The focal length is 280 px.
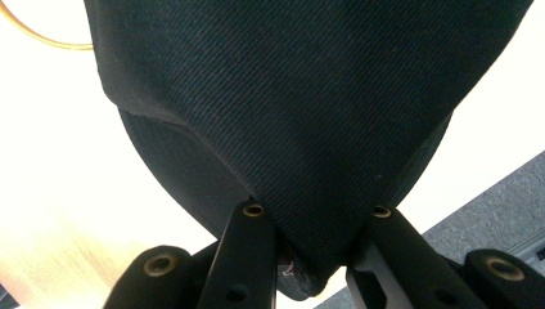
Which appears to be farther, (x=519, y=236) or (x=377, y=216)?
(x=519, y=236)

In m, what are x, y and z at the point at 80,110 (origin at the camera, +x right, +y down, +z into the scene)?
(-0.181, -0.042, 0.262)

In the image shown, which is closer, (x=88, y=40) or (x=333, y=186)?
(x=333, y=186)

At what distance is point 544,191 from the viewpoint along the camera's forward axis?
3.077ft

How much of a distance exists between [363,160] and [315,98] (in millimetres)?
21

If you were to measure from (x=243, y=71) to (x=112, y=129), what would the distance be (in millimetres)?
242

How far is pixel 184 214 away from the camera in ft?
0.91

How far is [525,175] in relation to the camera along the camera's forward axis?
925 mm

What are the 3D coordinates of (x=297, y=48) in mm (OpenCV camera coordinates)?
(6, -26, 69)

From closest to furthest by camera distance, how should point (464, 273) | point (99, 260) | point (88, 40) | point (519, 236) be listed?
point (464, 273) → point (88, 40) → point (99, 260) → point (519, 236)

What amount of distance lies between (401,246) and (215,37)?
2.67 inches

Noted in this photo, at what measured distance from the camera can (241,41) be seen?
0.07 metres

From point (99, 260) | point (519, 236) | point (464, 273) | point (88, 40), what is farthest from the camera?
point (519, 236)

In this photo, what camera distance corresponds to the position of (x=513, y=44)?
27.8cm

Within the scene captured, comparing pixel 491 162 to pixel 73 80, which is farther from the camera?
pixel 491 162

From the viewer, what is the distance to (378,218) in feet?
0.25

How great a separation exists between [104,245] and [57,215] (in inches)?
2.09

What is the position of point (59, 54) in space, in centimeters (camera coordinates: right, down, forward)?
(-19.6, -9.2, 25.6)

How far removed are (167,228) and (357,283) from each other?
0.791 ft

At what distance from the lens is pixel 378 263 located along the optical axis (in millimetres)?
63

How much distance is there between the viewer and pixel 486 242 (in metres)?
0.93

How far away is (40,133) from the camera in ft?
0.86

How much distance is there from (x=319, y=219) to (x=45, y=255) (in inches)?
12.50
